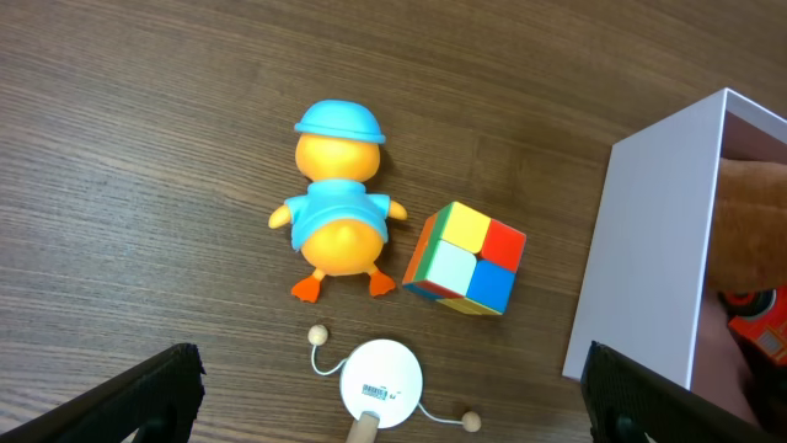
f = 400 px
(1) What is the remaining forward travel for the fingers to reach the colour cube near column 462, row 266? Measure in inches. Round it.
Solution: 5
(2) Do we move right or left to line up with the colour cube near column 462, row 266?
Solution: right
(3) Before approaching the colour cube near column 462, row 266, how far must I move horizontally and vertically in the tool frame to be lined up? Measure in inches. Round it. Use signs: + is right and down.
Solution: [2, 2]
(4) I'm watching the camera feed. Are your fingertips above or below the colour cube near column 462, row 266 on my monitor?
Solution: below
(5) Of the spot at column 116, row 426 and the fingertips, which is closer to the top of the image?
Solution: the fingertips
